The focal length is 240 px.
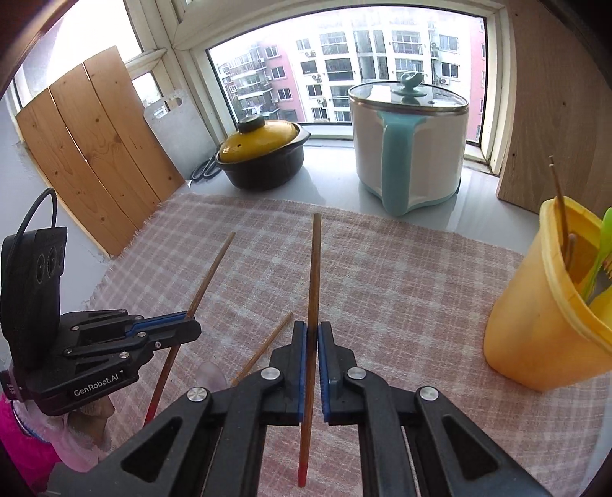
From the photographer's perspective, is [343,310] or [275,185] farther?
[275,185]

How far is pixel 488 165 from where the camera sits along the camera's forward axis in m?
0.333

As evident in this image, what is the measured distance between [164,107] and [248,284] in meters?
0.505

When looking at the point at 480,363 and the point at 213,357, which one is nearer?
the point at 480,363

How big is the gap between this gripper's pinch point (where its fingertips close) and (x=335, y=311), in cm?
11.7

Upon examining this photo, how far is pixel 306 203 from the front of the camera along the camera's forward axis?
0.353 meters

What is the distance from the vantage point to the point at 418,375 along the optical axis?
0.184 metres

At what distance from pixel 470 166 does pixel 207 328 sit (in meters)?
0.520

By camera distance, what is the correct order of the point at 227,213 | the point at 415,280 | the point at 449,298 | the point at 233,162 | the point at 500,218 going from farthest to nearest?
the point at 227,213, the point at 233,162, the point at 500,218, the point at 415,280, the point at 449,298

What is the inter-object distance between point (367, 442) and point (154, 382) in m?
0.295

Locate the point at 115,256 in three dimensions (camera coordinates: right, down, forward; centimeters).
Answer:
(-44.8, -2.1, 41.3)

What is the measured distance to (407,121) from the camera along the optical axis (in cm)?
19.1

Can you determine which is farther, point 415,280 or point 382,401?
point 415,280

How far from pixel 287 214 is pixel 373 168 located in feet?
0.470

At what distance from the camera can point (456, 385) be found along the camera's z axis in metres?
0.167

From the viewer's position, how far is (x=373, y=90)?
0.819 ft

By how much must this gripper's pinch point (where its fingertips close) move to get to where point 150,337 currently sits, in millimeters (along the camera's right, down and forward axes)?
(-112, 14, 4)

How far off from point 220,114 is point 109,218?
401 mm

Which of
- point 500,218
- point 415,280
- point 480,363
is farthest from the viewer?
point 500,218

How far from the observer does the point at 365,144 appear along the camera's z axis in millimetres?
273

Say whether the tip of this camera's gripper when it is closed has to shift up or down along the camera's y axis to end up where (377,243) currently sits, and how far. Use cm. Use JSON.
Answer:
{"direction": "up", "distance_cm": 6.4}

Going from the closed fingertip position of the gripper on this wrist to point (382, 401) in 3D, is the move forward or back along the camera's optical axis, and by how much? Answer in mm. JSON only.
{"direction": "back", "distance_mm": 65}

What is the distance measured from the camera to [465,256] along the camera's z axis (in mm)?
242

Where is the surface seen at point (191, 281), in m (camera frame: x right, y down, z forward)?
(-0.168, 0.023, 0.311)

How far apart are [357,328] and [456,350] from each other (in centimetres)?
10.6

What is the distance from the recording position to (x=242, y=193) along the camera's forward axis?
416mm

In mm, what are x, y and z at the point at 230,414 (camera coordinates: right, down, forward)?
(-23, 45, 58)
